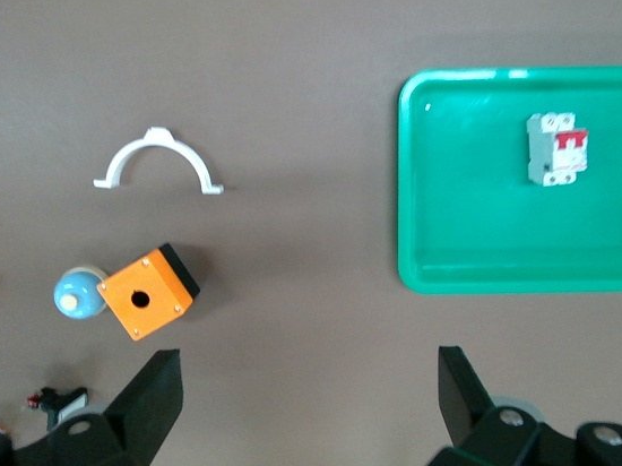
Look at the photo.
To fit around the white-grey block circuit breaker at x=558, y=144, the fingers should spread 0.060 metres.
The estimated distance from the white clip at x=158, y=137 to the green plastic tray at x=483, y=229 is 0.406 metres.
When the green plastic tray at x=483, y=229 and the white-grey block circuit breaker at x=558, y=144 are compared by distance to the camera, the closer is the white-grey block circuit breaker.
